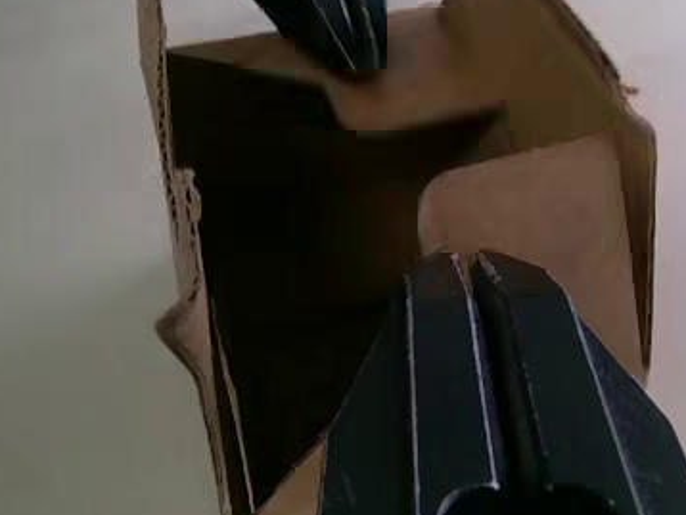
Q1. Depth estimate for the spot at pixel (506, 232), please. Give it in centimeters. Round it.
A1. 11cm

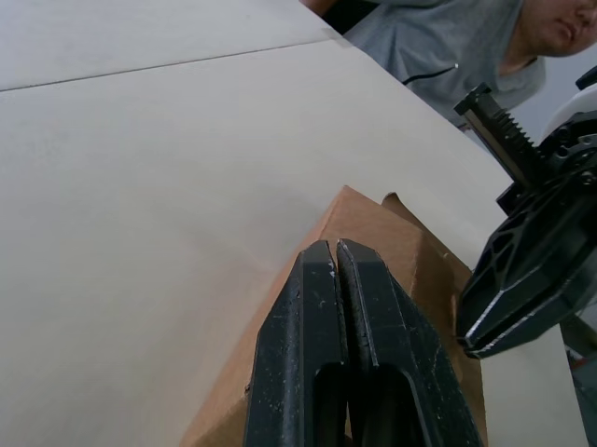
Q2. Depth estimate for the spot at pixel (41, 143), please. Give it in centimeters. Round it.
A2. 16cm

